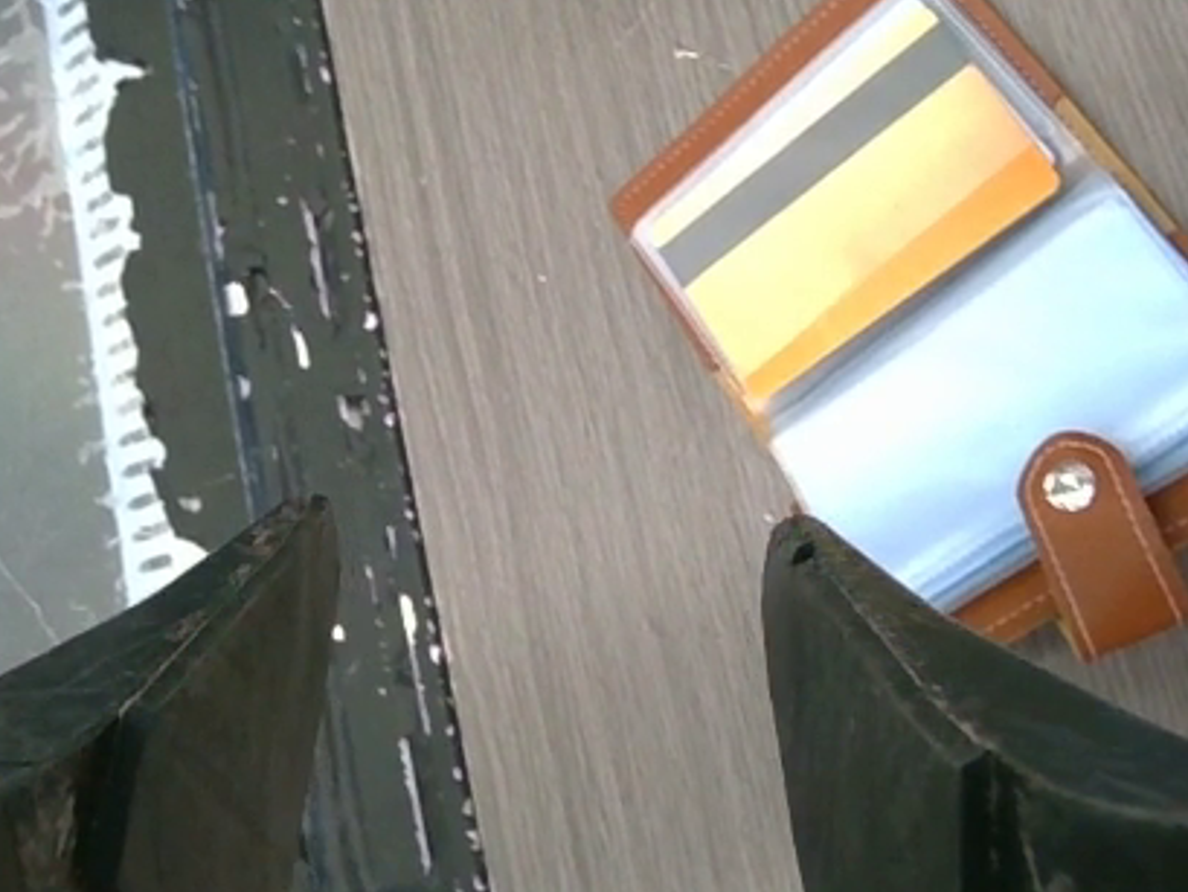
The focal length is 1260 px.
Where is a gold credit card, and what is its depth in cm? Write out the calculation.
Position in the image: (887, 169)
Edge pixels: (689, 306), (994, 83)
Size in the image = √((994 − 689)² + (306 − 83)²) = 378 px
Real size ≈ 8.6 cm
Depth = focal length × real size / size in the image = 1260 × 8.6 / 378 = 28.7 cm
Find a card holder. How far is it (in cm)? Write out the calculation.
Position in the image: (1032, 411)
Edge pixels: (793, 483), (1143, 186)
Size in the image = √((1143 − 793)² + (483 − 186)²) = 459 px
Real size ≈ 9.8 cm
Depth = focal length × real size / size in the image = 1260 × 9.8 / 459 = 26.9 cm
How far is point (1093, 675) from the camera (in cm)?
27.0
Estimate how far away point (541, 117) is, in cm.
35.4
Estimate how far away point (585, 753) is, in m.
0.336
